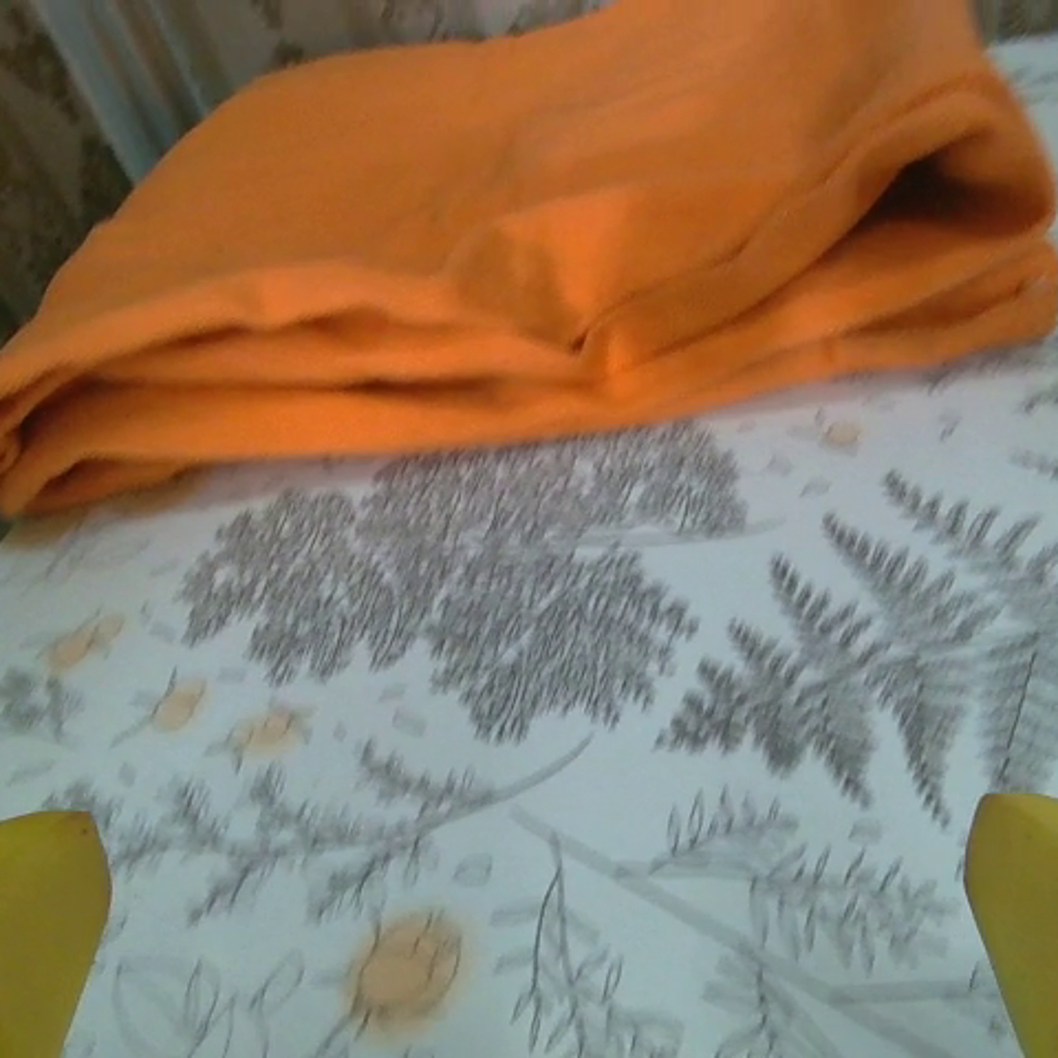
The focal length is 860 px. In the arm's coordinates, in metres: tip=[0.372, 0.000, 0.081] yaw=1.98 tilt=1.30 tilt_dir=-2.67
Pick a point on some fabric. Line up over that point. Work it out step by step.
Fabric: pixel (596, 748)
Where the gripper would land: (622, 1041)
Error right in the picture ≈ 0.001 m
Error up in the picture ≈ 0.054 m
Picture right, in the arm's axes = (cos(yaw), sin(yaw)) = (cos(1.98), sin(1.98)) = (-0.398, 0.917)
Picture up, in the arm's axes = (-sin(yaw), cos(yaw)) = (-0.917, -0.398)
Move = error right × picture right + error up × picture up = 0.001 × (-0.398, 0.917) + 0.054 × (-0.917, -0.398) = (-0.050, -0.021) m
Target = tip + move = (0.372, 0.000) + (-0.050, -0.021) = (0.322, -0.021) m
Distance to move = √((-0.050)² + (-0.021)²) = 0.054 m
Lined up before moving (within 0.02 m)? 0.054 ≥ 0.02, so no
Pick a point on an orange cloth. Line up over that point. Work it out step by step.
Orange cloth: pixel (644, 210)
Where the gripper would land: (622, 1041)
Error right in the picture ≈ 0.034 m
Error up in the picture ≈ 0.191 m
Picture right, in the arm's axes = (cos(yaw), sin(yaw)) = (cos(1.98), sin(1.98)) = (-0.398, 0.917)
Picture up, in the arm's axes = (-sin(yaw), cos(yaw)) = (-0.917, -0.398)
Move = error right × picture right + error up × picture up = 0.034 × (-0.398, 0.917) + 0.191 × (-0.917, -0.398) = (-0.189, -0.045) m
Target = tip + move = (0.372, 0.000) + (-0.189, -0.045) = (0.183, -0.045) m
Distance to move = √((-0.189)² + (-0.045)²) = 0.194 m
Lined up before moving (within 0.02 m)? 0.194 ≥ 0.02, so no
